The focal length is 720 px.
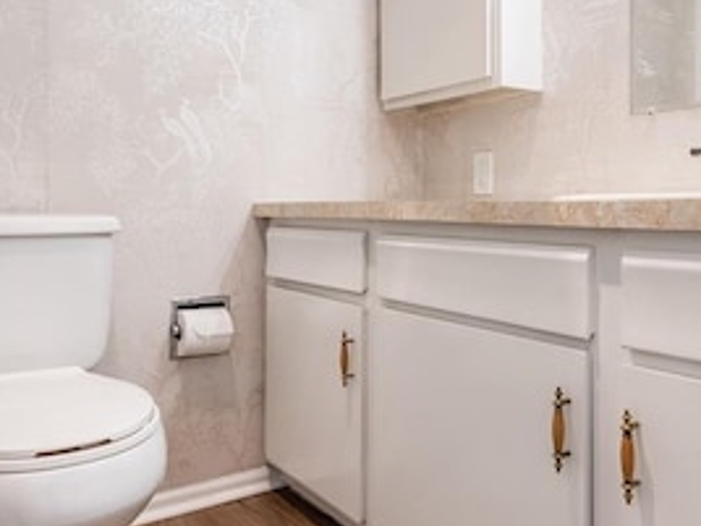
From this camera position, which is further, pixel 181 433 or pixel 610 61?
pixel 181 433

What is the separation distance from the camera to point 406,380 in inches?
54.2

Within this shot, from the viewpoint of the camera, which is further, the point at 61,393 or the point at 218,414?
the point at 218,414

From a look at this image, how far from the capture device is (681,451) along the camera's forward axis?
0.87 meters

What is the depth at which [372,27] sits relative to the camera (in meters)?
2.10

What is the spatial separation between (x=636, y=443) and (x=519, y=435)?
0.72 ft

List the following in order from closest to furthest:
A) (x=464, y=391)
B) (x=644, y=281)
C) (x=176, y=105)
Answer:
(x=644, y=281)
(x=464, y=391)
(x=176, y=105)

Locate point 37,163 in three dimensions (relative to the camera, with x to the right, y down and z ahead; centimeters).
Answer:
(-69, -23, 169)

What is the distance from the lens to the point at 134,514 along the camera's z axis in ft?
3.65

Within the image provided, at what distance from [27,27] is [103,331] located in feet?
2.30

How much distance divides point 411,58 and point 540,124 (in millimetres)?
409

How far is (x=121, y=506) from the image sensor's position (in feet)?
3.51

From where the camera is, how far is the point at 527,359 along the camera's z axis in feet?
3.56

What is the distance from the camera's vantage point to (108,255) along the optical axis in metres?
1.58

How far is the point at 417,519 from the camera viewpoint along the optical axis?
1.36m

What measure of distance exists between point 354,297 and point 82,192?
27.3 inches

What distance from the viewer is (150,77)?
1.79 metres

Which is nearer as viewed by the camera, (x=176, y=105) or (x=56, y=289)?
(x=56, y=289)

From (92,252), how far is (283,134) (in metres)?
0.64

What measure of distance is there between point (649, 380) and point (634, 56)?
94 centimetres

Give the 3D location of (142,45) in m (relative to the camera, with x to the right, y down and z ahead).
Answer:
(-0.49, -0.53, 1.77)

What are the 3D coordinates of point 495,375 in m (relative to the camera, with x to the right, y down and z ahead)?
(0.24, 0.18, 1.15)

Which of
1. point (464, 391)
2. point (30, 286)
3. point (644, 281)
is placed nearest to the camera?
point (644, 281)
